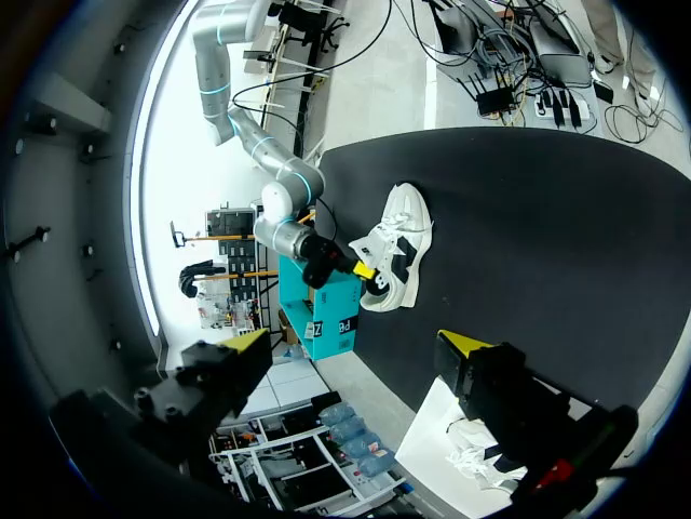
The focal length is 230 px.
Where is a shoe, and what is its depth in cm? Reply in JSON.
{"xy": [394, 248], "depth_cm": 46.0}
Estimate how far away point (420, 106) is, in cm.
131.3
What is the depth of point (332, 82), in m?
2.368
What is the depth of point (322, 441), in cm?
200.7
